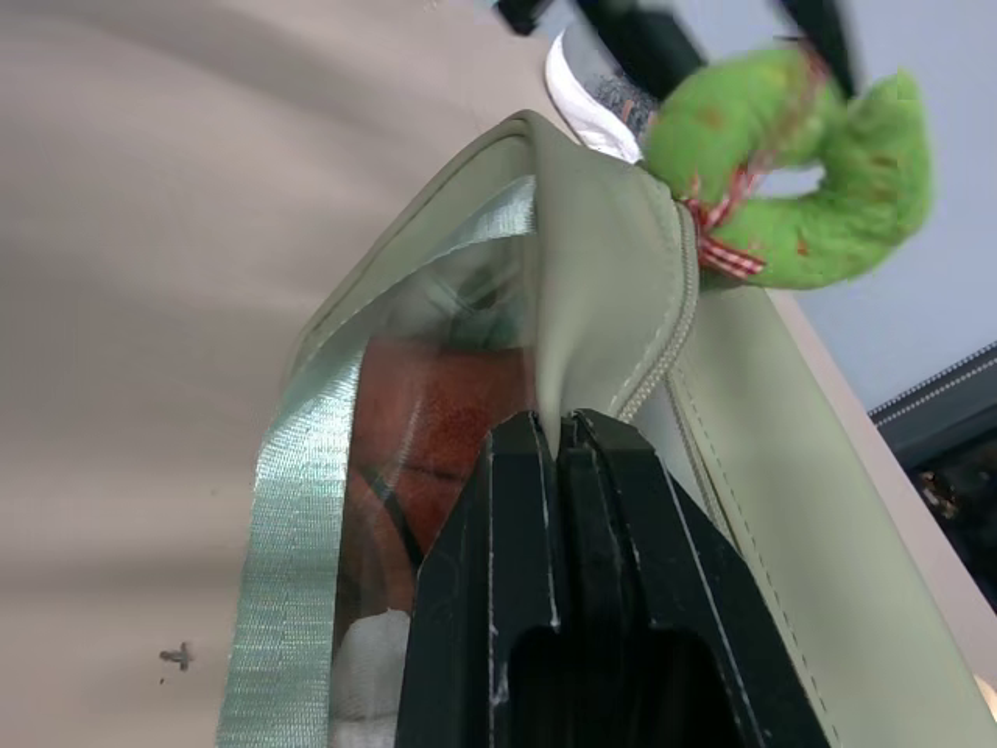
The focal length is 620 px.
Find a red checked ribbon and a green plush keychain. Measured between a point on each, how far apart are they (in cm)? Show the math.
Red checked ribbon: pixel (718, 256), depth ≈ 15.0 cm
Green plush keychain: pixel (759, 112), depth ≈ 14.1 cm
Gap in the image plane ≈ 3.2 cm
Depth gap = 15.0 - 14.1 = 0.9 cm
Total distance = √(gap in the image plane² + depth gap²) = √(3.2² + 0.9²) = 3.3 cm
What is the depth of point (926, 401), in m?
0.692
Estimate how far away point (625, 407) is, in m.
0.110
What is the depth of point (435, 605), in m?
0.062
